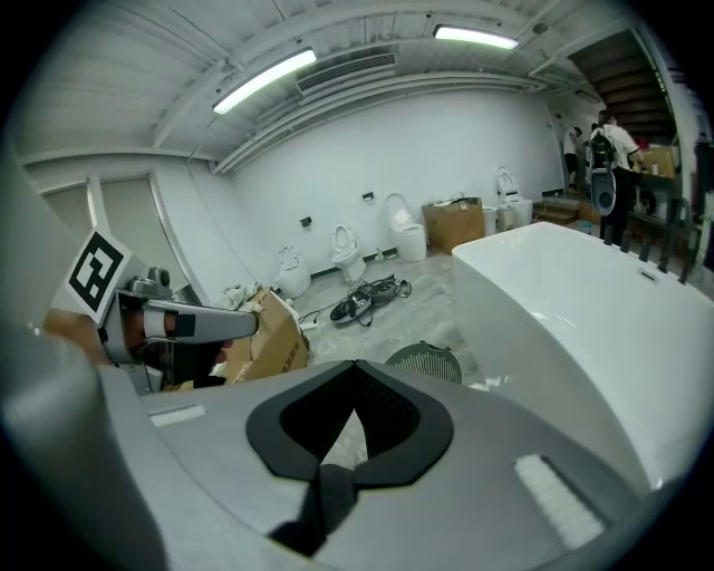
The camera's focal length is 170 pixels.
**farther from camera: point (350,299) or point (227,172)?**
point (227,172)

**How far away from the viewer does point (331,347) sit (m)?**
about 1.3 m

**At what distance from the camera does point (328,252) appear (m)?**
about 2.9 m

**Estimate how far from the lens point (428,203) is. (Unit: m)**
about 2.3 m

